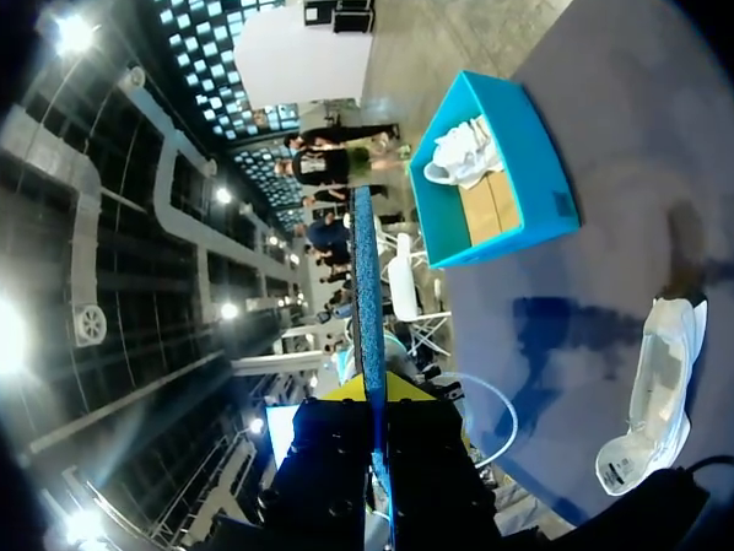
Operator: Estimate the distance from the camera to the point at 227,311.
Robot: 5.85 m
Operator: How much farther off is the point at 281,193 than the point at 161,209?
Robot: 3.29 m
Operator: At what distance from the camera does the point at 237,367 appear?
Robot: 5.50 m
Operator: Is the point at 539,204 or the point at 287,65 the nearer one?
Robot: the point at 539,204
